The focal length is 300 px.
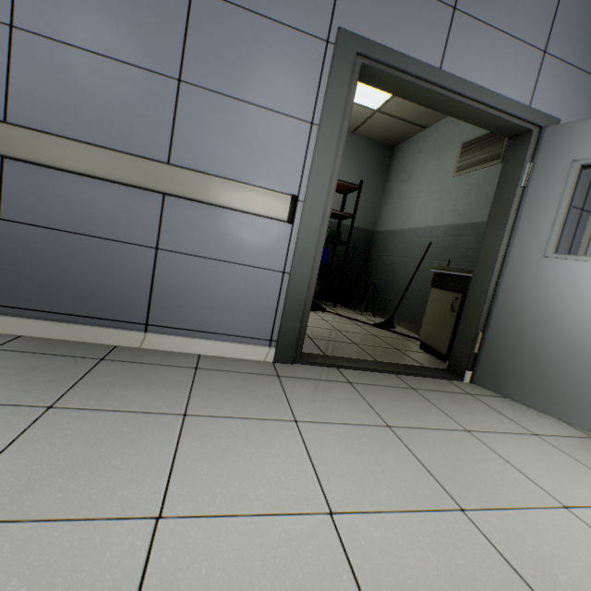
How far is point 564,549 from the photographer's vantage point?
0.96 meters

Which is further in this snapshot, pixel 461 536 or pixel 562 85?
pixel 562 85

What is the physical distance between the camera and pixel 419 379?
7.77 ft

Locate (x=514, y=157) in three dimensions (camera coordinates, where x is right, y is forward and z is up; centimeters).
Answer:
(177, 239, 112)

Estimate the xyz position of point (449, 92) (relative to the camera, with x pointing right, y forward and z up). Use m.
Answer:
(1.08, 2.07, 1.42)

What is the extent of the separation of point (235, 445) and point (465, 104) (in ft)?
8.63

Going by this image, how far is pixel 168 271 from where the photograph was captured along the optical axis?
6.14 ft

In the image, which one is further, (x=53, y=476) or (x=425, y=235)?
(x=425, y=235)

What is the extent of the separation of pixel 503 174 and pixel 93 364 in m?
3.24

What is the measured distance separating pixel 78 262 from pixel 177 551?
1.65 metres

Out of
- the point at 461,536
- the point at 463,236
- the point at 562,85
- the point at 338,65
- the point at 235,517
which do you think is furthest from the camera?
the point at 463,236

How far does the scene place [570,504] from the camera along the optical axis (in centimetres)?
119

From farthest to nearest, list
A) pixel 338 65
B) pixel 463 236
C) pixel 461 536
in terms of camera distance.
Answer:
1. pixel 463 236
2. pixel 338 65
3. pixel 461 536

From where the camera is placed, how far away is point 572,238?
8.36 feet

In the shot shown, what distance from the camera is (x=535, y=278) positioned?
2160mm

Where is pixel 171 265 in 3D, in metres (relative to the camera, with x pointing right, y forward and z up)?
(-0.78, 1.87, 0.19)

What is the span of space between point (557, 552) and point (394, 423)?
2.33ft

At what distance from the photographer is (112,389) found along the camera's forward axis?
1359 millimetres

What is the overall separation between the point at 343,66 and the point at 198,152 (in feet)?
3.53

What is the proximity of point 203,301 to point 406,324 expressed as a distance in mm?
3565

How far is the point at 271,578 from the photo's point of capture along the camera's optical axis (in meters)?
0.70

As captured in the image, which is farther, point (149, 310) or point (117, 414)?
point (149, 310)

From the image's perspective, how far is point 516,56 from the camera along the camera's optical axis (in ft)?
7.06
